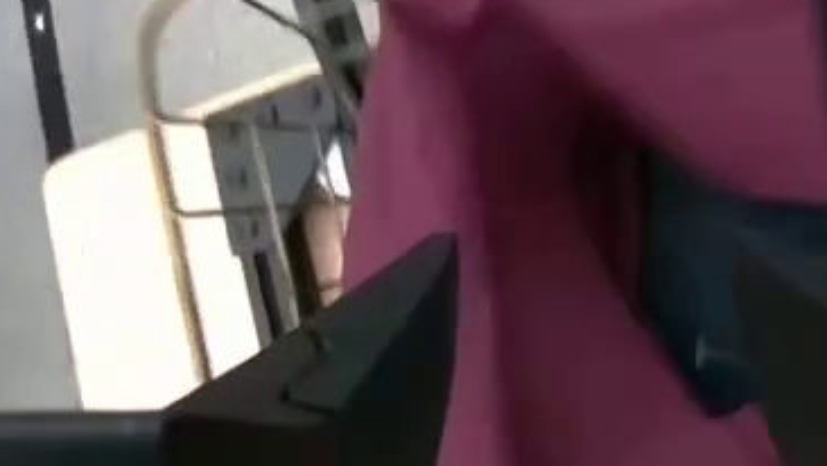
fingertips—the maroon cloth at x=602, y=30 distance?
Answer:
approx. 2.7 inches
